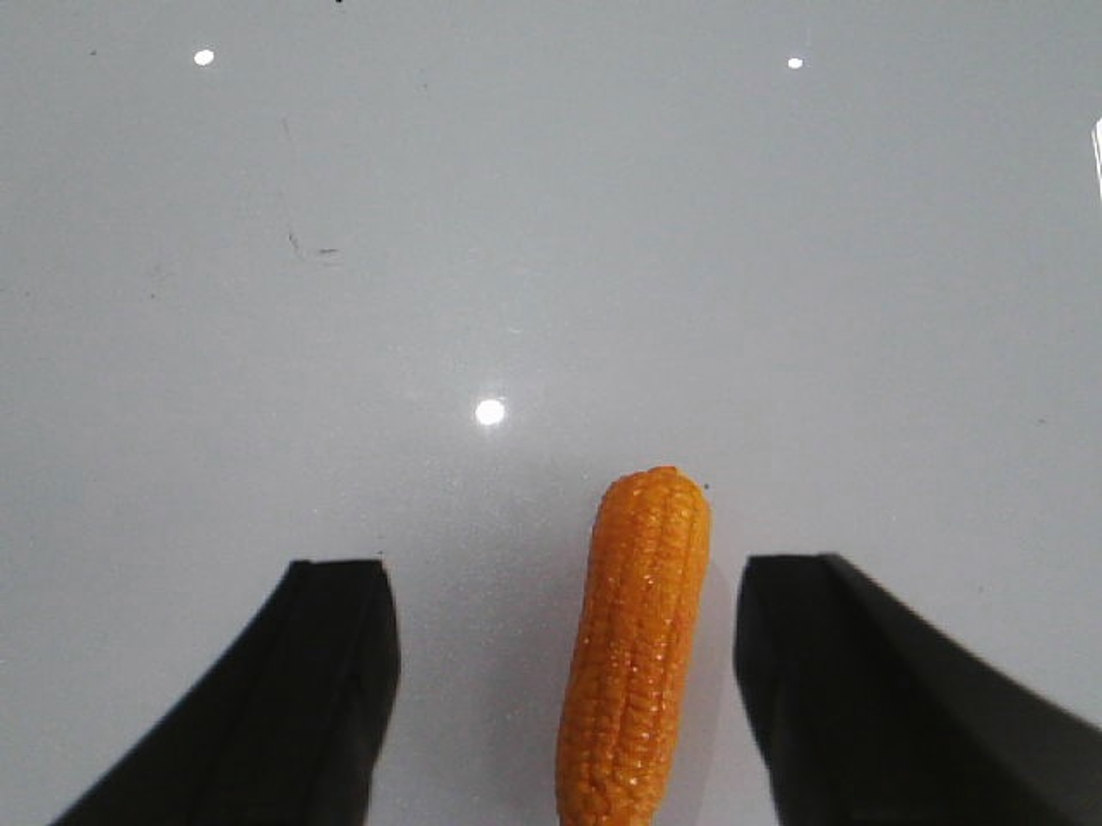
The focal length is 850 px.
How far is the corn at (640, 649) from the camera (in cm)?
29.1
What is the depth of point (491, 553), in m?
0.356
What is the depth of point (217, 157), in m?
0.501
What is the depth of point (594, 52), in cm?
52.3
